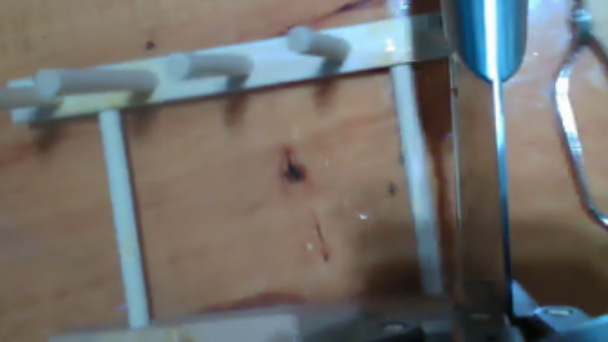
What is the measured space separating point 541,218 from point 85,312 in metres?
0.213

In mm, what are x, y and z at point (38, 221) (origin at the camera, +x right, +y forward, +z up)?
(-123, 392, -23)

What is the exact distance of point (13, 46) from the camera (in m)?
0.383

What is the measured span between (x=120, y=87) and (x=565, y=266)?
201 mm

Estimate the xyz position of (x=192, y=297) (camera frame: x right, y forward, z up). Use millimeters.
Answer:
(-51, 384, -58)

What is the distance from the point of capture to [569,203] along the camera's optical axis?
1.147ft

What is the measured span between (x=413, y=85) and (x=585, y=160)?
3.17 inches

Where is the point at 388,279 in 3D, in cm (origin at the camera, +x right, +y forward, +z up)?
(3.8, 36.7, -4.8)

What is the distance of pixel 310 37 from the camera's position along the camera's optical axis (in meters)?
0.303

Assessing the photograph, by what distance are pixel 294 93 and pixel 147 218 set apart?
0.090 metres

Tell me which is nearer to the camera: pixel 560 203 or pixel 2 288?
pixel 560 203

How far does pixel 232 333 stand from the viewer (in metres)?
0.365

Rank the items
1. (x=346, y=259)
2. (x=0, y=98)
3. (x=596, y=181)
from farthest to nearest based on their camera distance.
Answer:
(x=346, y=259)
(x=596, y=181)
(x=0, y=98)

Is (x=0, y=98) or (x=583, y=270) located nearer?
(x=0, y=98)

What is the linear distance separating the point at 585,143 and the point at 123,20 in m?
0.212

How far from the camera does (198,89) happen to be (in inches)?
13.87

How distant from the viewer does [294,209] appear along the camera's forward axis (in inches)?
14.61

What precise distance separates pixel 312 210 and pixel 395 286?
0.165 ft

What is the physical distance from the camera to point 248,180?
373mm

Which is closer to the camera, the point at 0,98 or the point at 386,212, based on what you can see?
the point at 0,98

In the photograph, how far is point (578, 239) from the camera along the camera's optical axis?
0.351 metres

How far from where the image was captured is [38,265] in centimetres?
39.5

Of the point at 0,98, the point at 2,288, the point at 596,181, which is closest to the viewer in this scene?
the point at 0,98
